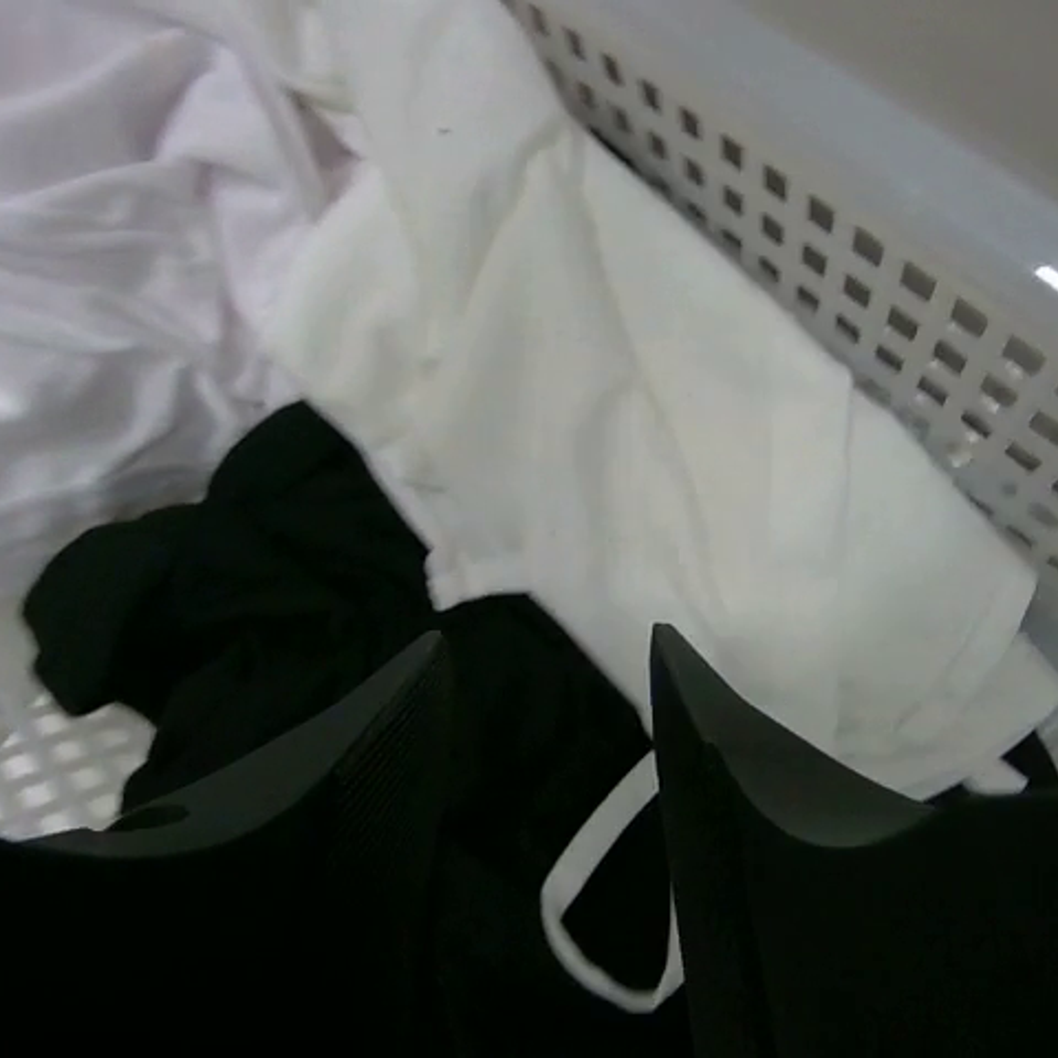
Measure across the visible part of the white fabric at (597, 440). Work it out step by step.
Physical span ≈ 20.5 cm
Endpoints: (353, 183), (933, 792)
Apparent span = √((933 - 353)² + (792 - 183)²) = 841 px
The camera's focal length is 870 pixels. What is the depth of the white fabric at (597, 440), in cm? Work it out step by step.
Distance = focal length · physical span / apparent span = 870 · 20.5 / 841 = 21.2 cm
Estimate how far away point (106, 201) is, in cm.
19.3
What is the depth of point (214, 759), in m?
0.222
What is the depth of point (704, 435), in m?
0.197
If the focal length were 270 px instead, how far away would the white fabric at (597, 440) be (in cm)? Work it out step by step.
Distance = focal length · physical span / apparent span = 270 · 20.5 / 841 = 6.6 cm
